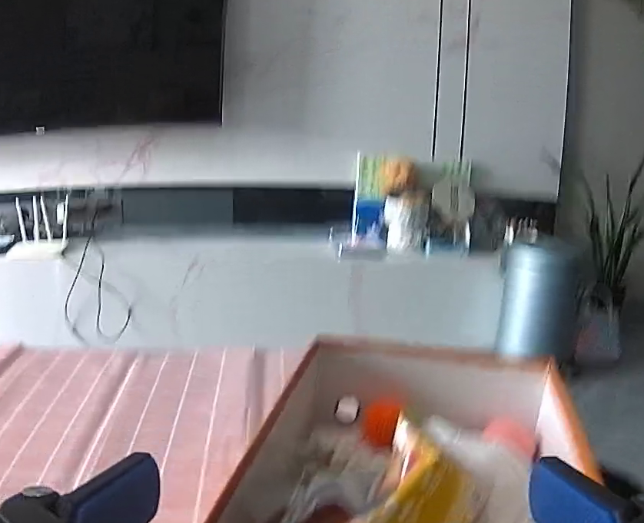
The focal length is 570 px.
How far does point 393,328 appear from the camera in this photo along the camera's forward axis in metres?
1.72

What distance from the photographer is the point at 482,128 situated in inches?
72.81

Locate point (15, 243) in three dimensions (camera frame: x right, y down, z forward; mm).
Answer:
(-1027, -85, 1746)

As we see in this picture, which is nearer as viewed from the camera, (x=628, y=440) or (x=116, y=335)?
(x=628, y=440)

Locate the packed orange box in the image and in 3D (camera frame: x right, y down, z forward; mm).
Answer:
(234,482), at (-48, 116, 287)

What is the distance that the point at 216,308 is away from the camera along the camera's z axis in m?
1.68

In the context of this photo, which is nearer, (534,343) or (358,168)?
(534,343)

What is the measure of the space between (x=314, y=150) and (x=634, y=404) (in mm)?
1238

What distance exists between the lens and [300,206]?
1891 mm

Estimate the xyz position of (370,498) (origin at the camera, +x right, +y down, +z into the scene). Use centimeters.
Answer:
(2.8, 14.0, 32.2)

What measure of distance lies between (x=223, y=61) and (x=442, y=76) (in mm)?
702

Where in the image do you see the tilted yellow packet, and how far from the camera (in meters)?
(418, 521), 0.287 meters

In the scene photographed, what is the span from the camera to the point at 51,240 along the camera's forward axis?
5.772 feet

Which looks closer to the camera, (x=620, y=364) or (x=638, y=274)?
(x=620, y=364)

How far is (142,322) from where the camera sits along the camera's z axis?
167.2 cm

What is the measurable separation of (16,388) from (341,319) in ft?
3.93

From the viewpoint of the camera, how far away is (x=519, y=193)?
190.1cm

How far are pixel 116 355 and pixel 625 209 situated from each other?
171.1cm

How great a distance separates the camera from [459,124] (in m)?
1.84
